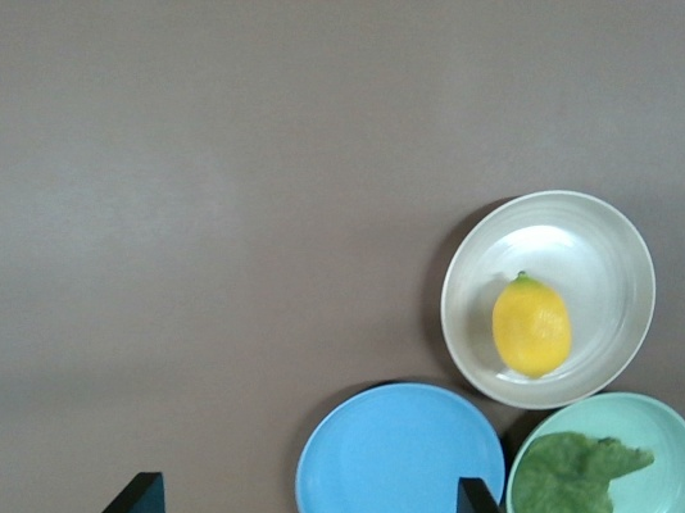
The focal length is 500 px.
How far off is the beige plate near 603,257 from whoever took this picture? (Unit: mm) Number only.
454
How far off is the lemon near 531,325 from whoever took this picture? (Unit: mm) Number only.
410
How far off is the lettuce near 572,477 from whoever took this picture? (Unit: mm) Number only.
494
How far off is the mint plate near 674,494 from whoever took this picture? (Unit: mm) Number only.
499
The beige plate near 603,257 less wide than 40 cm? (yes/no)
yes
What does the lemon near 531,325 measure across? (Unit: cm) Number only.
7.0
